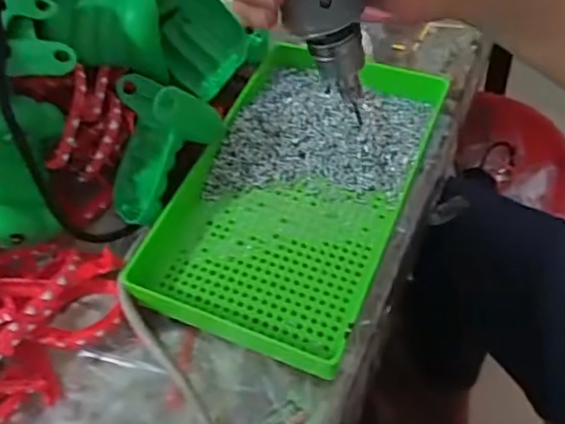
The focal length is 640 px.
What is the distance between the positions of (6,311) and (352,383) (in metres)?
0.210

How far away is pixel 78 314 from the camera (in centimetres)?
44.6

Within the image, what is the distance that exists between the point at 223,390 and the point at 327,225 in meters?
0.132

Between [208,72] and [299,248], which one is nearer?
[299,248]

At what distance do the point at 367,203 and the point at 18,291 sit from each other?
9.80 inches

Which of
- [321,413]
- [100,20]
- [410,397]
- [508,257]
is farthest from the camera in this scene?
[410,397]

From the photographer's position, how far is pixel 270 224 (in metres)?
0.456

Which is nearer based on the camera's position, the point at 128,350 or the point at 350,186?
the point at 128,350

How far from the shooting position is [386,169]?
46.4cm

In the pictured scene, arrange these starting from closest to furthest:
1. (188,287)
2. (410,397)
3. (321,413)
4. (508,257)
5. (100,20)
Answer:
1. (321,413)
2. (188,287)
3. (100,20)
4. (508,257)
5. (410,397)

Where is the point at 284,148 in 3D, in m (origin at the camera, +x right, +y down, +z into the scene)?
(0.002, -0.048, 0.482)

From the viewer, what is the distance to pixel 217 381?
40.2 centimetres

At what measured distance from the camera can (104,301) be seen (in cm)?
45.4

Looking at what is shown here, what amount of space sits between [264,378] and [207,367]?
39 millimetres

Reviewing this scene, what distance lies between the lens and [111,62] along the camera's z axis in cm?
49.5

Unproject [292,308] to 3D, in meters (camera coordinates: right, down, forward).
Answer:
(0.006, 0.062, 0.416)

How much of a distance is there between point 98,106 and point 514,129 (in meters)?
0.814

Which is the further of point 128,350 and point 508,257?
point 508,257

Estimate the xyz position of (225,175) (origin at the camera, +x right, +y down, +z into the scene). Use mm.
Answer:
(-42, -27, 478)

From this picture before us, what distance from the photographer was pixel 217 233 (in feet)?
1.503

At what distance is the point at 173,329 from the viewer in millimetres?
425

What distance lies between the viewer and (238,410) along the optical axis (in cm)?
39.2

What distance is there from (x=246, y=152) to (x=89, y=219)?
0.422 feet
